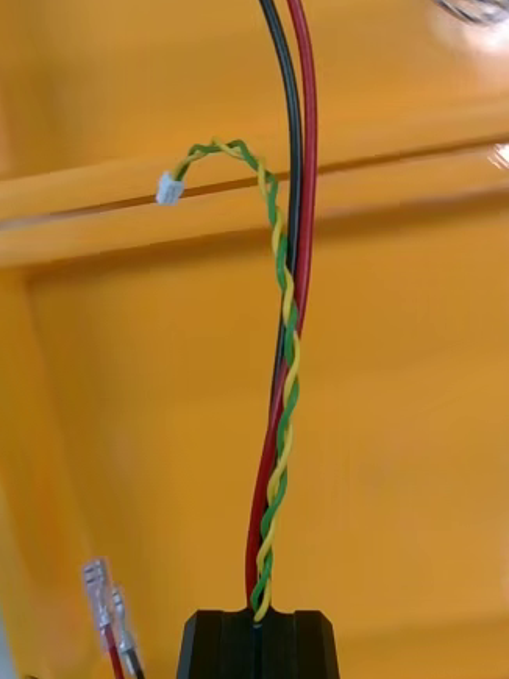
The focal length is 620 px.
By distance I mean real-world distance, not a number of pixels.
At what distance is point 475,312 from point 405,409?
0.060 m

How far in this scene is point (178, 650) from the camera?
1.134 ft

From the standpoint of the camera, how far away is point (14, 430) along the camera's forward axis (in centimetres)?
28.1

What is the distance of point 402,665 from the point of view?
1.127 ft

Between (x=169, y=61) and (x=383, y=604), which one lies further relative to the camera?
(x=383, y=604)

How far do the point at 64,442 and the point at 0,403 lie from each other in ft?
0.194

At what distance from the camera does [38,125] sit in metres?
0.293

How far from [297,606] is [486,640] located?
10.7 cm

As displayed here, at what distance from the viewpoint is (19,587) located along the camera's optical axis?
0.887 ft

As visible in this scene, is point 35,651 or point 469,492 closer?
point 35,651

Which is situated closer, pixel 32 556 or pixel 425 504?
pixel 32 556

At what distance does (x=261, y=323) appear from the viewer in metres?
0.308

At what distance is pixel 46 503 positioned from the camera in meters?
0.301

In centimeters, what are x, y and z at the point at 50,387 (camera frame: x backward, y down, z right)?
(-31.7, 2.5, -10.4)

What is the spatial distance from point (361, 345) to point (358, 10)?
0.518 feet

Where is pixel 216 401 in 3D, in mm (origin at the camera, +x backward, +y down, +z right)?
(-316, 32, -19)

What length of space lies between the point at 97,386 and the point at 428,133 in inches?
7.78

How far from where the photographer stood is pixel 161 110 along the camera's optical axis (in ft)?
0.951

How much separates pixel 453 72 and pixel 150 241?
0.544ft

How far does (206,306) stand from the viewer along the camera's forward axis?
0.307 metres

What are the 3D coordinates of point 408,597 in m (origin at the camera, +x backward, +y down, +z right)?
(-0.335, 0.140, 0.084)
